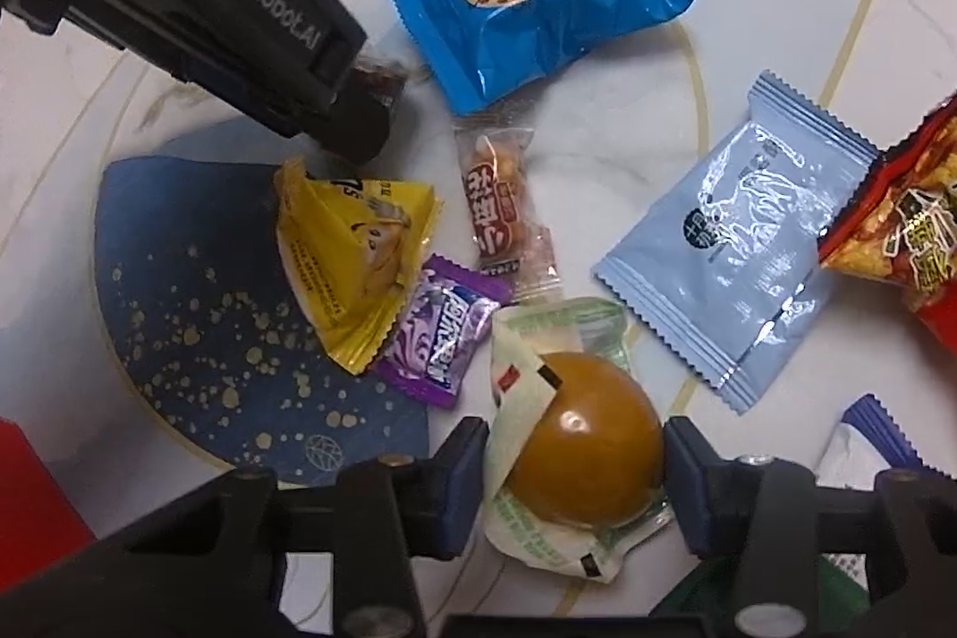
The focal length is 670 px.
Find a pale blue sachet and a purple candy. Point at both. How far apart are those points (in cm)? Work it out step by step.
Pale blue sachet: at (740, 241), depth ≈ 18.5 cm
Purple candy: at (438, 330), depth ≈ 19.0 cm
Offset in the image plane ≈ 9.0 cm
Depth offset = 19.0 - 18.5 = 0.5 cm
Straight-line distance = sqrt(offset in the image plane^2 + depth offset^2) = sqrt(9.0^2 + 0.5^2) = 9.0 cm
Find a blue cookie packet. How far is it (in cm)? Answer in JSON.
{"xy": [537, 12], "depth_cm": 19.5}
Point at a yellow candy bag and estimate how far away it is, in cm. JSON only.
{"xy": [353, 245], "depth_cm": 17.4}
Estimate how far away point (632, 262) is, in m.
0.197
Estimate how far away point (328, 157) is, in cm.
22.2
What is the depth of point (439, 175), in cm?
21.7
